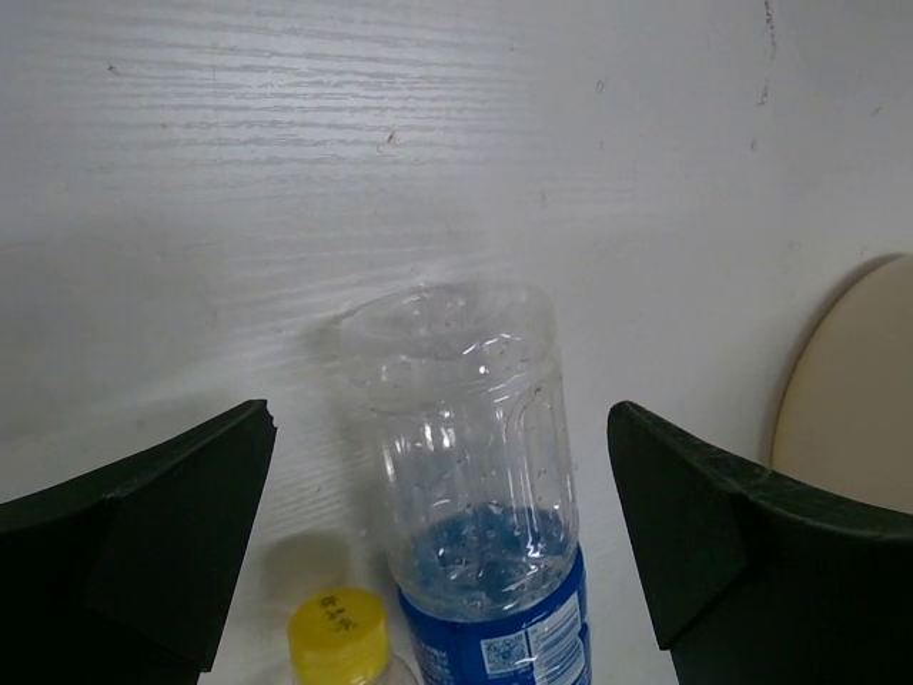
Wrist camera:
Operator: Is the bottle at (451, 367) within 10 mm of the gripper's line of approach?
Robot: No
